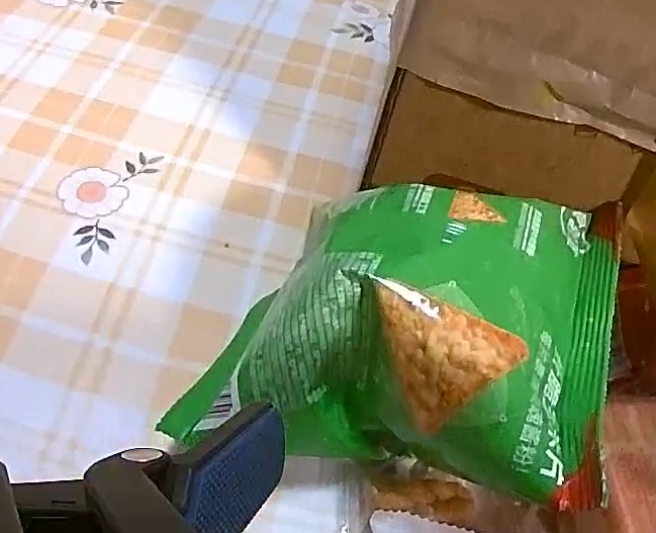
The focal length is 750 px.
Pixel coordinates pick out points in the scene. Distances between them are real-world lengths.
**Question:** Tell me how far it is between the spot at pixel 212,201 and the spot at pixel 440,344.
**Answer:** Roughly 15.0 centimeters.

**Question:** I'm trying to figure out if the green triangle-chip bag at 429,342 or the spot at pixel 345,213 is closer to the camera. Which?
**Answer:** The green triangle-chip bag at 429,342.

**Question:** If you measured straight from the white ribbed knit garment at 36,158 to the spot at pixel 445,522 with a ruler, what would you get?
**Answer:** The camera can't see the white ribbed knit garment from here.

